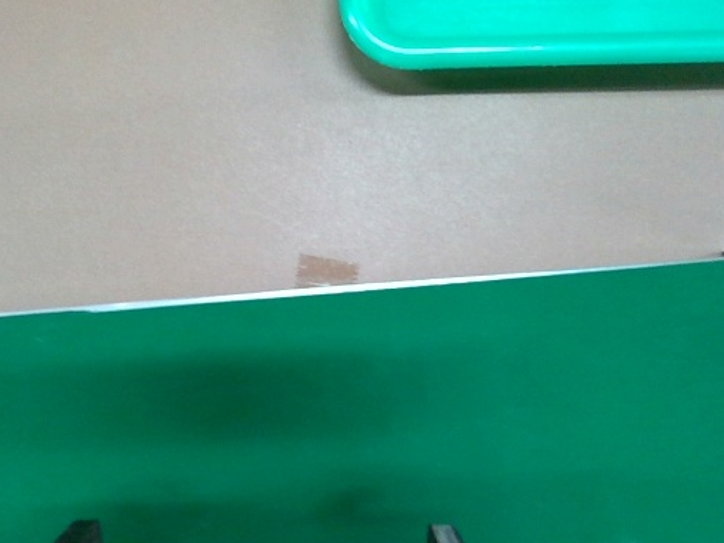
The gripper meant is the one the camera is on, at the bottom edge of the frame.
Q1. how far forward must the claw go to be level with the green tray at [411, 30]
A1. 11 centimeters

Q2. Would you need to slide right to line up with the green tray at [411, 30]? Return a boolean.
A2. True

